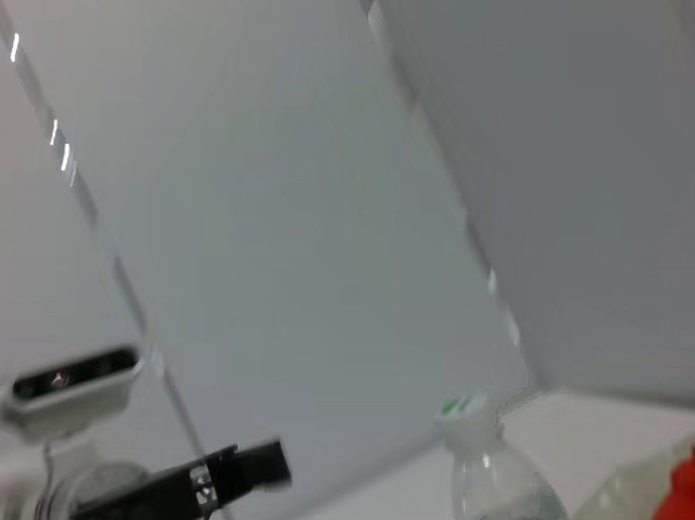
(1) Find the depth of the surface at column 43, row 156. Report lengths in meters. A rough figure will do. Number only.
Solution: 0.84
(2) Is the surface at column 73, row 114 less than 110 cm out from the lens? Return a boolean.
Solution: True
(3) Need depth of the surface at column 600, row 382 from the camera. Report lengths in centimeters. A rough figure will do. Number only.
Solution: 89
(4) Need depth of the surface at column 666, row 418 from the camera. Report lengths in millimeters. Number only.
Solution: 772
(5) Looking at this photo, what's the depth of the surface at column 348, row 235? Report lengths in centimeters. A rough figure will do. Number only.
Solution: 94
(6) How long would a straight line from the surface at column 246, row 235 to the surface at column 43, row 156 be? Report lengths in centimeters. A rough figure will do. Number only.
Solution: 23
